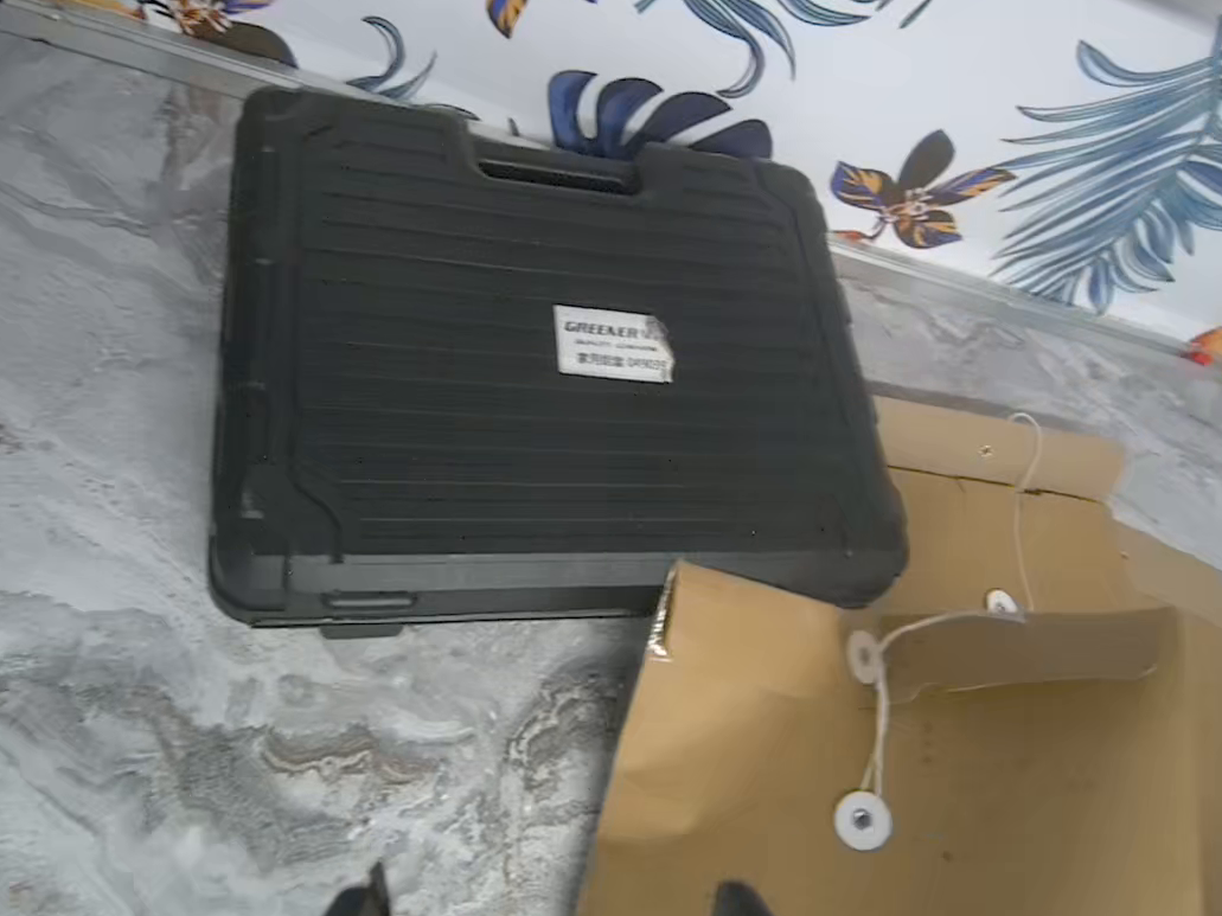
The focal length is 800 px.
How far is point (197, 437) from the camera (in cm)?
42.5
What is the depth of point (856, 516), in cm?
43.3
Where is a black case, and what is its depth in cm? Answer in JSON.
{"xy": [439, 479], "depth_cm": 37.1}
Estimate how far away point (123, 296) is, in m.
0.448
